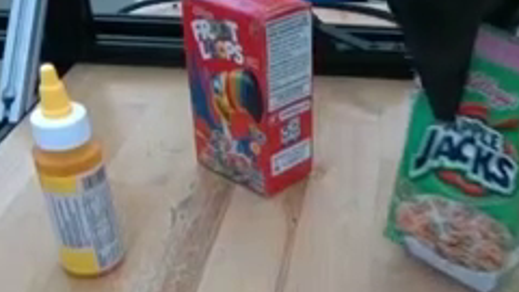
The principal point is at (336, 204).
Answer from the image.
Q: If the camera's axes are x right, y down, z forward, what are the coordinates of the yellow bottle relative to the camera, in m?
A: (-0.135, -0.026, 0.349)
